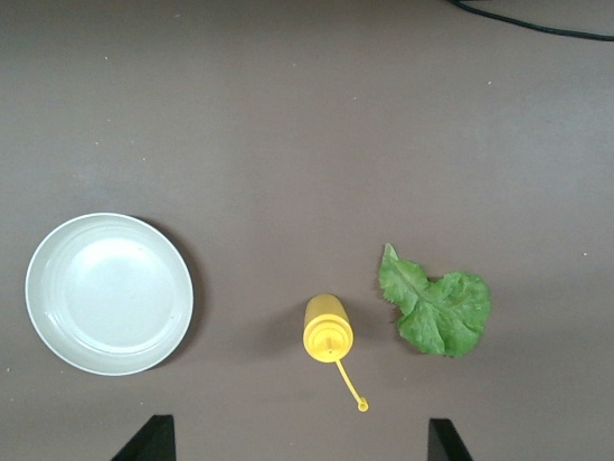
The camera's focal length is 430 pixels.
**Question:** Which direction and how far sideways to align the fingertips with the yellow squeeze bottle? Use millimetres. No need to be exact. Write numbers in words.
**Answer:** Right by seven millimetres

**Question:** Is the leaf on the left or right of the gripper as seen in the photo?
**Answer:** Right

**Question:** Along the approach axis only, how far from the fingertips to the leaf? Use millimetres. No need to be exact. Write numbers in words.
**Answer:** Three hundred eighty millimetres

